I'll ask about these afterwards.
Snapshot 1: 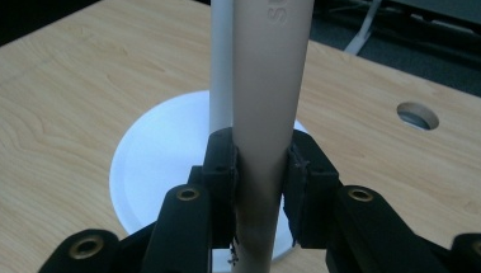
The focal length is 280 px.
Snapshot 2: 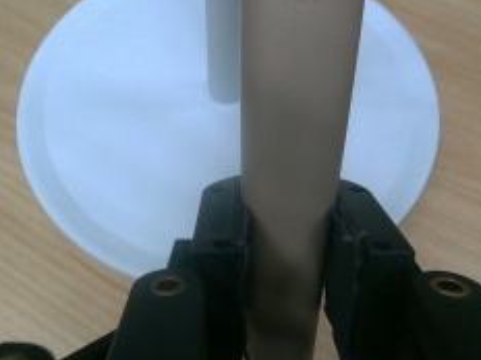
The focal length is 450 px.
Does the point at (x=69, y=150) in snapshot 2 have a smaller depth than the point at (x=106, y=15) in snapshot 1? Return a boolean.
True

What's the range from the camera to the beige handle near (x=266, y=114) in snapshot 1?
3.1 inches

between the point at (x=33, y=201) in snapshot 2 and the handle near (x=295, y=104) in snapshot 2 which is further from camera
The point at (x=33, y=201) in snapshot 2

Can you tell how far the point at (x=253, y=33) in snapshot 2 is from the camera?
2.8 inches

